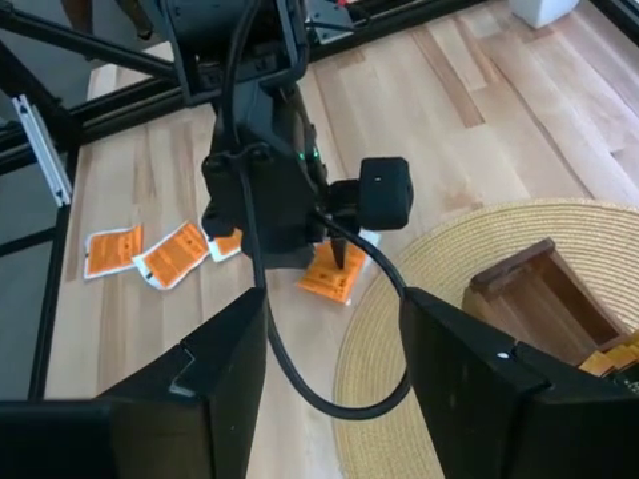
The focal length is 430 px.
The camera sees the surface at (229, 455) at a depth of 2.8 inches.
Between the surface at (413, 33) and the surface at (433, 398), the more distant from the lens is the surface at (413, 33).
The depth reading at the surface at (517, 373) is 2.6 inches.
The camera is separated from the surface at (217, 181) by 9.7 inches.
